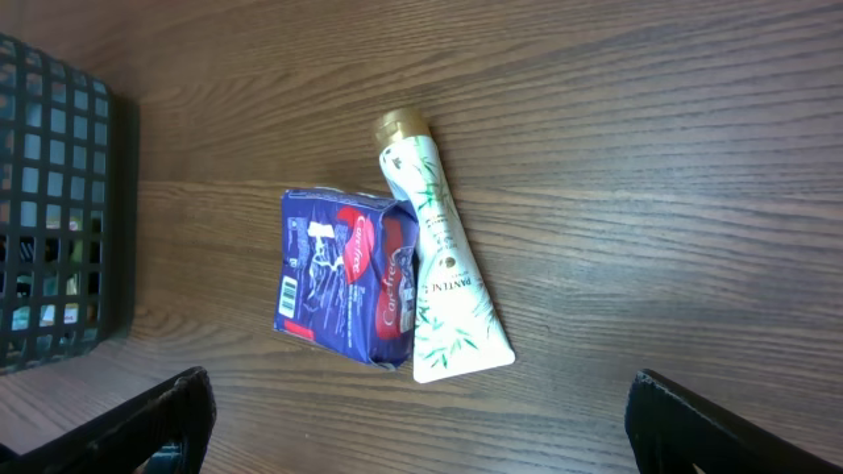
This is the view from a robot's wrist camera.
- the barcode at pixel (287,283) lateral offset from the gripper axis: 0.111m to the left
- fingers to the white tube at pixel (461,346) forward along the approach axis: 0.181m
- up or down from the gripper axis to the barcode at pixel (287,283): down
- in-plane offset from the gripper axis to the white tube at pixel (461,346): 0.031m to the right, 0.135m down
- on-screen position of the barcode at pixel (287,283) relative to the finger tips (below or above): above
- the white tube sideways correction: 0.031m to the right
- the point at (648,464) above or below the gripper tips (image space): below
